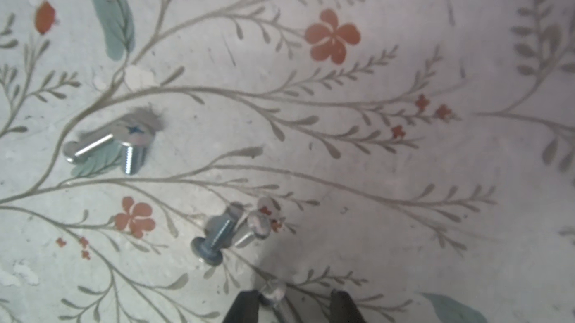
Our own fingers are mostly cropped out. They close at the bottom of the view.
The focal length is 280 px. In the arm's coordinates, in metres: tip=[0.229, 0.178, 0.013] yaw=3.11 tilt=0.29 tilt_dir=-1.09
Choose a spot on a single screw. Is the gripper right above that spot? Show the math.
Single screw: pixel (284, 314)
Spot straight below the gripper: (296, 296)
Offset right in the picture ≈ -0.004 m
Offset up in the picture ≈ -0.006 m
Picture right, in the arm's axes = (cos(yaw), sin(yaw)) = (cos(3.11), sin(3.11)) = (-1.000, 0.032)
Picture up, in the arm's axes = (-sin(yaw), cos(yaw)) = (-0.032, -1.000)
Move = offset right × picture right + offset up × picture up = -0.004 × (-1.000, 0.032) + (-0.006) × (-0.032, -1.000) = (0.004, 0.006) m
New position = tip + move = (0.229, 0.178) + (0.004, 0.006) = (0.233, 0.184) m
Length of the move = √(0.004² + 0.006²) = 0.007 m
Lined up (within 0.02 m)? 0.007 < 0.02, so yes
